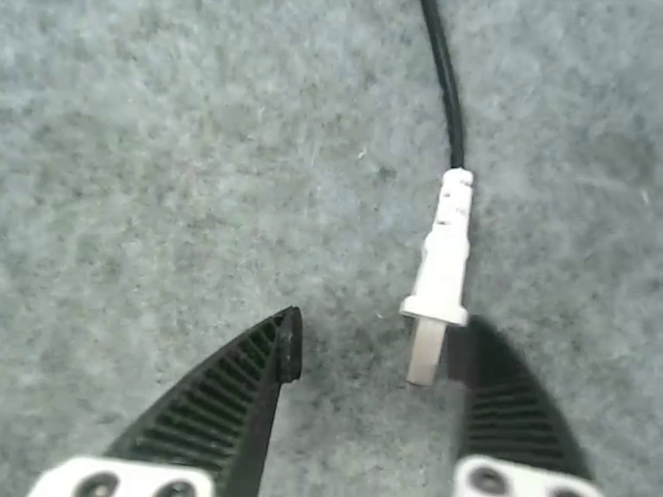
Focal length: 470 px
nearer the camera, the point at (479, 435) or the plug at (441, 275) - the point at (479, 435)
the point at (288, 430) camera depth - 126 millimetres
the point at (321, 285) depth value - 124 millimetres
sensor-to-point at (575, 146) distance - 125 millimetres
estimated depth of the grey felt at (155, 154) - 121 millimetres
